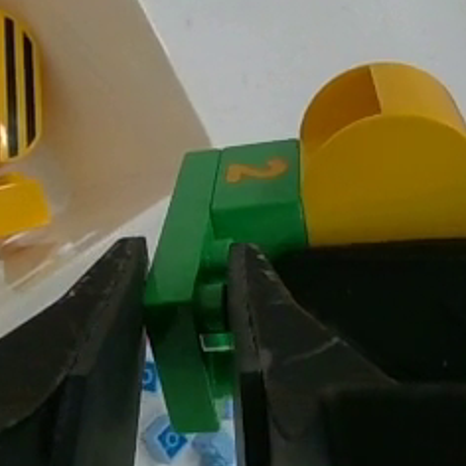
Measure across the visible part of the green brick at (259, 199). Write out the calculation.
True size ≈ 1.9 cm
Edges: (212, 204), (298, 196)
Apparent size = √((298 − 212)² + (204 − 196)²) = 86 px
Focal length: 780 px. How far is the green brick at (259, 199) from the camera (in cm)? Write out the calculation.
Distance = focal length × true size ÷ apparent size = 780 × 1.9 ÷ 86 = 17.2 cm
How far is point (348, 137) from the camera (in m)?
0.154
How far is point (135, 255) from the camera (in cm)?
13.4
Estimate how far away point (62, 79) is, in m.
0.320
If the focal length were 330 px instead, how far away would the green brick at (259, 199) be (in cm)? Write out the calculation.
Distance = focal length × true size ÷ apparent size = 330 × 1.9 ÷ 86 = 7.3 cm
